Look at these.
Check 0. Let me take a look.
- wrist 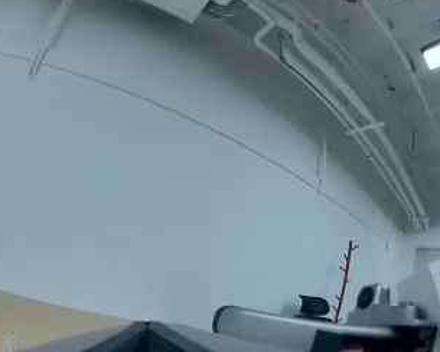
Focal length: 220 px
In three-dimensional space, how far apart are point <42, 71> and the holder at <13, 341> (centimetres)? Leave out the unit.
139.2
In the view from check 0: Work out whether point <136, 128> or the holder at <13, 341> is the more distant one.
point <136, 128>
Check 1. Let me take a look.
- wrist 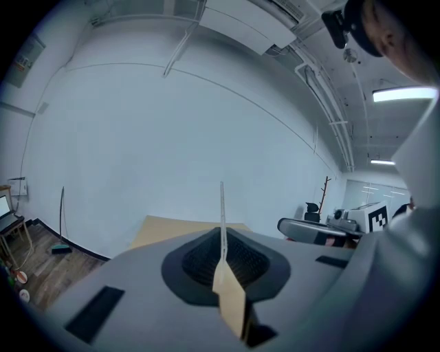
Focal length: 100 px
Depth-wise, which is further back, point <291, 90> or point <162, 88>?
point <291, 90>
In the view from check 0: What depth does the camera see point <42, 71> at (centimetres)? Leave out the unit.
95.7
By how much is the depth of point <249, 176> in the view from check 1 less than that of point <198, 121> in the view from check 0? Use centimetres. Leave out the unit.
44.8
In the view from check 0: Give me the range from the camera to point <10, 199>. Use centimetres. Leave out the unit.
75.0
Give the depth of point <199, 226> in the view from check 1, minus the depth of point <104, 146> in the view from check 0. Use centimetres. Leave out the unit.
-26.6
